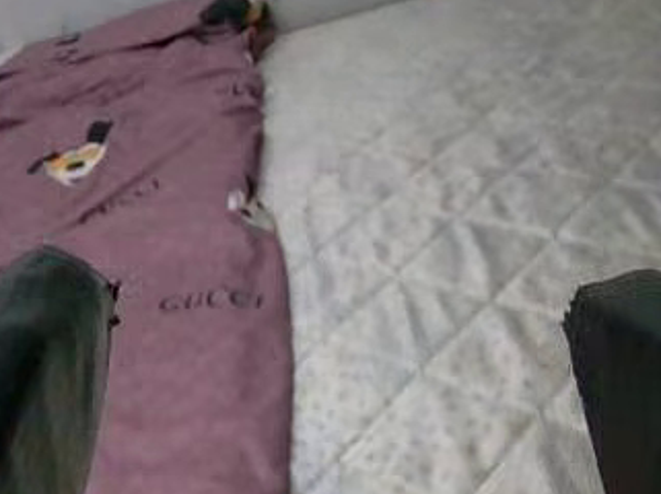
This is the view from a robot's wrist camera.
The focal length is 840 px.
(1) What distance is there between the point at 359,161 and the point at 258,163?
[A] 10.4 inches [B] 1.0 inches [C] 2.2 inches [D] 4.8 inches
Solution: [D] 4.8 inches
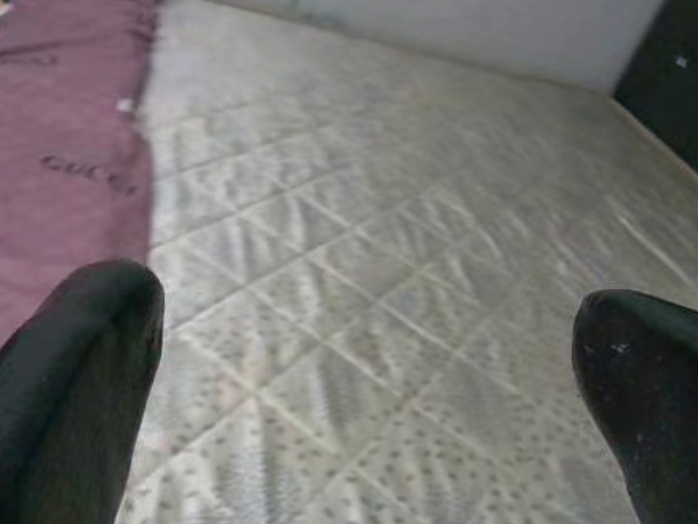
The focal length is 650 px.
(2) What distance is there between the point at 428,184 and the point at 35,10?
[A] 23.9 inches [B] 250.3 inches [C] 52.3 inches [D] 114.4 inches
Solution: [A] 23.9 inches
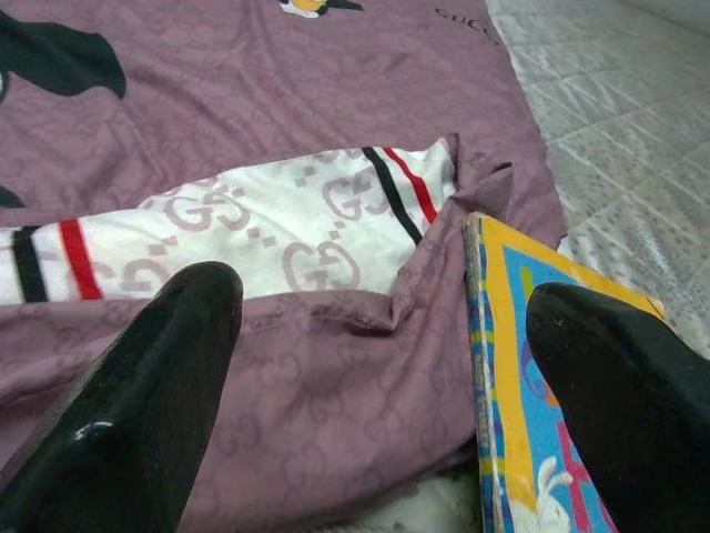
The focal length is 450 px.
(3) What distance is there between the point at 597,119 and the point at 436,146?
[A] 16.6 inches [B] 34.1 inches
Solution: [A] 16.6 inches
